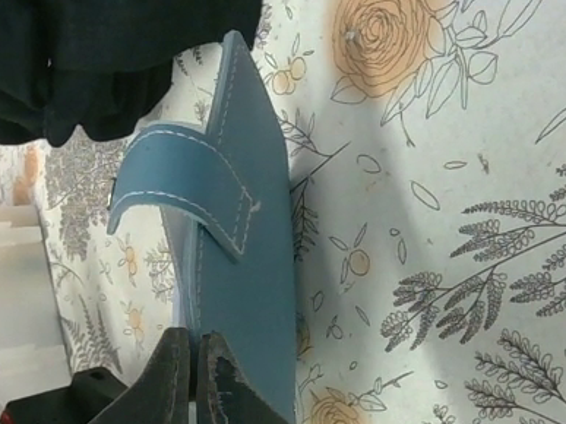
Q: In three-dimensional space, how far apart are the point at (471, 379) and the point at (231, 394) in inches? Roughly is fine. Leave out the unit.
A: 4
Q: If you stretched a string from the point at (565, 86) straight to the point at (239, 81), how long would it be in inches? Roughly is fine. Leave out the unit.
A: 3
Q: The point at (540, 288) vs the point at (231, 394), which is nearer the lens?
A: point at (231, 394)
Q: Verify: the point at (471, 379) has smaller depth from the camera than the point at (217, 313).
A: nope
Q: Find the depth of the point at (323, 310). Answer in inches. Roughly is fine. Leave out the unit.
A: 9
